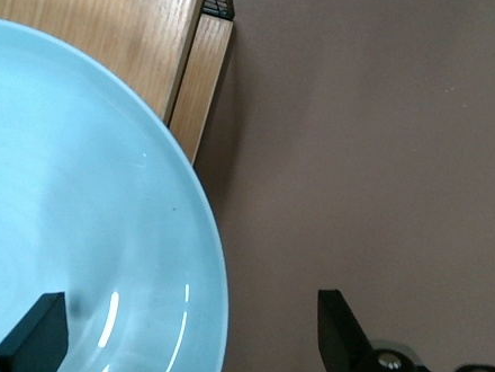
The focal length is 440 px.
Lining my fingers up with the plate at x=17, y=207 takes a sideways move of 2 in left.
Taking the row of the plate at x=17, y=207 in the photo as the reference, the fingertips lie below it.
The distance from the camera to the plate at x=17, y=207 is 6 in.
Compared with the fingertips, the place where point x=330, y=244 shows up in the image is higher.
